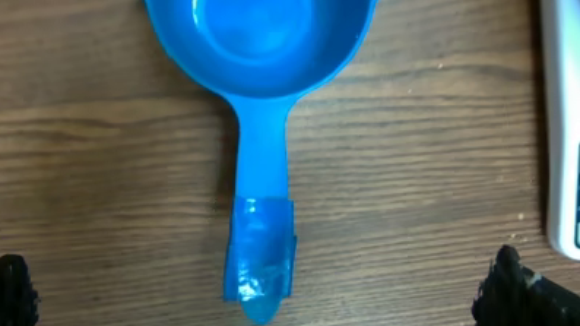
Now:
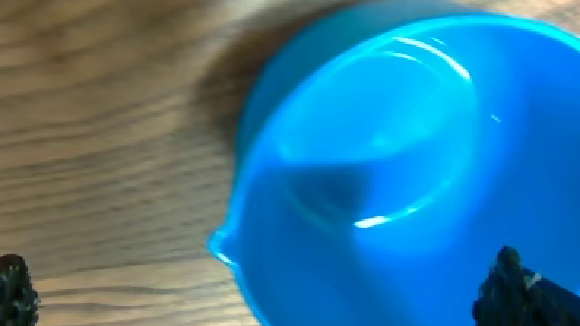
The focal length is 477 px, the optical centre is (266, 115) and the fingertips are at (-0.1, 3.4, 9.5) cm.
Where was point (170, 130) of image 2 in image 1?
[127, 0]
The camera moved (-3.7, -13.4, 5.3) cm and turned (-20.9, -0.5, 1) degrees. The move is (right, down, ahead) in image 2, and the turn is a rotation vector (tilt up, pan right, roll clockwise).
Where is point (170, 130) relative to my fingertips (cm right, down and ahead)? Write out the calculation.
Match in image 1: (127, 0)
Lens distortion: small
Without the rotation = (127, 0) rotated by (20.9, 0.5, -1) degrees = (103, -208)
Shift in y = -208 - 130 = -338 px
Pixels from centre = -208 - 115 = -323 px
Depth = (focal length * move down - pixels from centre * move ahead) / shift = (477 * (-13.4) - (-323) * 5.3) / (-338) = (-6391.8 - (-1711.9)) / (-338) = -4679.9 / (-338) = 13.8 cm
Right of the camera = (x - centre x) * depth / focal length = (170 - 266) * 13.8 / 477 = -2.8 cm
Down from the camera = (y - centre y) * depth / focal length = (130 - 115) * 13.8 / 477 = 0.4 cm
From the fingertips = (right, down, depth) - fingertips = (-2.8, 0.4, 13.8) - (-0.1, 3.4, 9.5) = (-2.7, -3.0, 4.3) cm
Between the fingers? no
